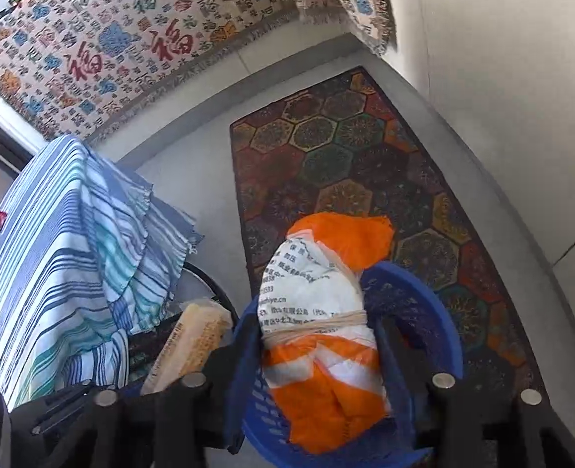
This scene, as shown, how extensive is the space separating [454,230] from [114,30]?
3.258 ft

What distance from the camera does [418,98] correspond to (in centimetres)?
72.5

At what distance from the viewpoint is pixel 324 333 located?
0.093 m

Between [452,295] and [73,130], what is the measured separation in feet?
3.890

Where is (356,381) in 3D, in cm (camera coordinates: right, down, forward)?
(2.1, 4.7, 8.8)

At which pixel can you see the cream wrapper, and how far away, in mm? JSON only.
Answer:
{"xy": [188, 344], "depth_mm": 154}

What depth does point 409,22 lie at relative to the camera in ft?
1.478

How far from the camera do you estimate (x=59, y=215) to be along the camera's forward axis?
0.788ft

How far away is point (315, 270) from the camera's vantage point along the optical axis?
107 mm

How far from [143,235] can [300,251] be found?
396 millimetres

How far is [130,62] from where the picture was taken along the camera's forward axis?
28.14 inches

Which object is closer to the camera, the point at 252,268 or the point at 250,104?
the point at 252,268

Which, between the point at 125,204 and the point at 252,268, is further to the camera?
the point at 252,268

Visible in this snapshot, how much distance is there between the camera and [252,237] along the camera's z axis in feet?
2.374

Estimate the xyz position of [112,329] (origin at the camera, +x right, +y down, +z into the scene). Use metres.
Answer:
(-0.215, 0.113, 0.316)

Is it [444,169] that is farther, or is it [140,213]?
[444,169]

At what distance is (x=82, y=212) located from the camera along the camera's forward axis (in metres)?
0.275

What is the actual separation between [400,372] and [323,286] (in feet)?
0.134
